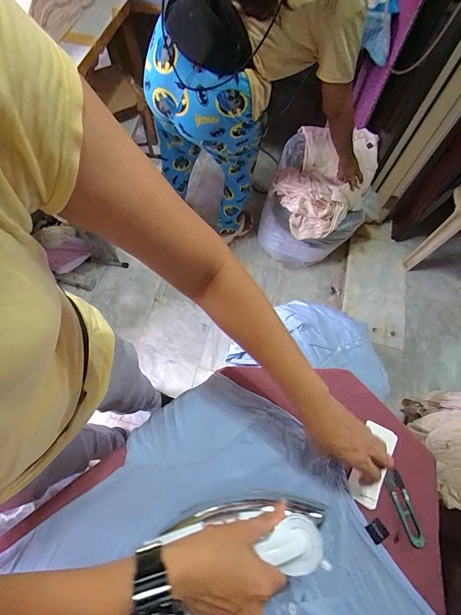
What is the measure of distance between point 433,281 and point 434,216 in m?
0.325

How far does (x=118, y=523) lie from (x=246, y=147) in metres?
1.098

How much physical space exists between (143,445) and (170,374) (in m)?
0.872

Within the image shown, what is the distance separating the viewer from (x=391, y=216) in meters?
1.619

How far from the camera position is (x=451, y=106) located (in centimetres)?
111.6

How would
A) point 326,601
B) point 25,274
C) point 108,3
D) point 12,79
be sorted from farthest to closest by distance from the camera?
point 108,3
point 326,601
point 25,274
point 12,79

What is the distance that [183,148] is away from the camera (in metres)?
1.150

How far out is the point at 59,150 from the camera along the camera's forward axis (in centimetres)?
20.0

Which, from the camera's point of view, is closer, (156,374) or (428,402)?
(428,402)

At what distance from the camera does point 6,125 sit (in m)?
0.173

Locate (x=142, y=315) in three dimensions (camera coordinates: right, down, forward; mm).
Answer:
(-423, 40, 1480)

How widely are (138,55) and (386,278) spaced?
1530 millimetres

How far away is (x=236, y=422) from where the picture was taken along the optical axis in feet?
1.675

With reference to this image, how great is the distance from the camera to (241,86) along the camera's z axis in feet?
2.743

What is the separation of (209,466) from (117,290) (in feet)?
3.992

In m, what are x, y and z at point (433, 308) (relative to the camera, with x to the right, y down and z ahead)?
(0.982, 0.005, 1.486)

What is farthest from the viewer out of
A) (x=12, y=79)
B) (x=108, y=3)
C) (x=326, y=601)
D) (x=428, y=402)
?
(x=108, y=3)

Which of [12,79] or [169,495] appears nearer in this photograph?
[12,79]

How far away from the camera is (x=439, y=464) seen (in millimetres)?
784

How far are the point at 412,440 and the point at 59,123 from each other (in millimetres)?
600

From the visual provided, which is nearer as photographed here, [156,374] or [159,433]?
[159,433]

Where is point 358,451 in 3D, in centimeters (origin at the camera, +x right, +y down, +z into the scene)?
(16.4, 18.5, 39.2)

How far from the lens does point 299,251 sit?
152.3cm
